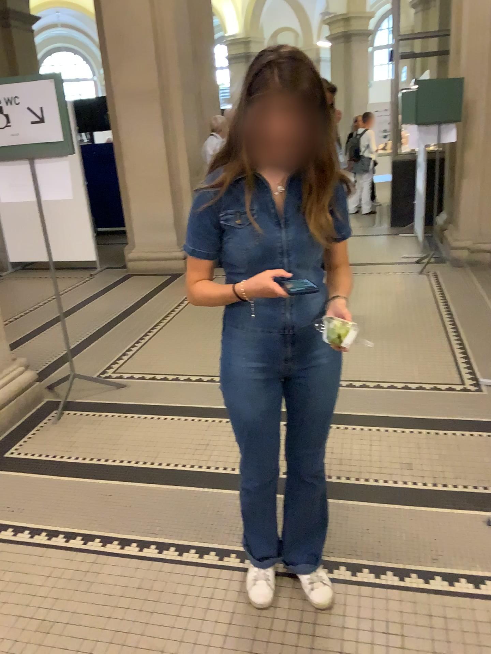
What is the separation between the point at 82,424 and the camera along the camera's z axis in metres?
3.02

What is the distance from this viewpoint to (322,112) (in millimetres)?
1300

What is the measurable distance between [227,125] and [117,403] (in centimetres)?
220

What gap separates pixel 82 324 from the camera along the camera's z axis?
4566mm

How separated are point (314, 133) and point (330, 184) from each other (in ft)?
0.44

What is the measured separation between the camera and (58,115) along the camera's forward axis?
2.78 metres

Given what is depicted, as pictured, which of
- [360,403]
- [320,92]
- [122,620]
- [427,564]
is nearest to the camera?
[320,92]

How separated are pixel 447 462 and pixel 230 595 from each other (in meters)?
1.18

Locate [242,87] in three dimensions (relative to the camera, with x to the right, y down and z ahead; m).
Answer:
(-0.01, -0.57, 1.29)

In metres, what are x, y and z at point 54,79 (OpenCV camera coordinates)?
(-0.98, -1.26, 2.78)

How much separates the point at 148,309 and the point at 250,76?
378 centimetres

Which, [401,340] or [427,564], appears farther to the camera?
[401,340]

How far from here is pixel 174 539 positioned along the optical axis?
211 centimetres

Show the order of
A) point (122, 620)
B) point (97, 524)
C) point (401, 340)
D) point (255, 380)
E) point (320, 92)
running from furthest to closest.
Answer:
point (401, 340)
point (97, 524)
point (122, 620)
point (255, 380)
point (320, 92)

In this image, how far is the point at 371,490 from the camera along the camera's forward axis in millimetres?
2303

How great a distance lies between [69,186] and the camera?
2.96 m

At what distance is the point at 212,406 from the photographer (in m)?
3.15

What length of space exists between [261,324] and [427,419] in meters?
1.70

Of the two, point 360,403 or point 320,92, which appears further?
point 360,403

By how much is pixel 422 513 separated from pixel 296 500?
0.66 meters

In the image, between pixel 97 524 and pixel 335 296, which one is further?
pixel 97 524

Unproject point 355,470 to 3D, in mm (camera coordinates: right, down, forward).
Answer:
(489, 651, 2445)

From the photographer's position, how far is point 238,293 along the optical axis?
4.64 feet
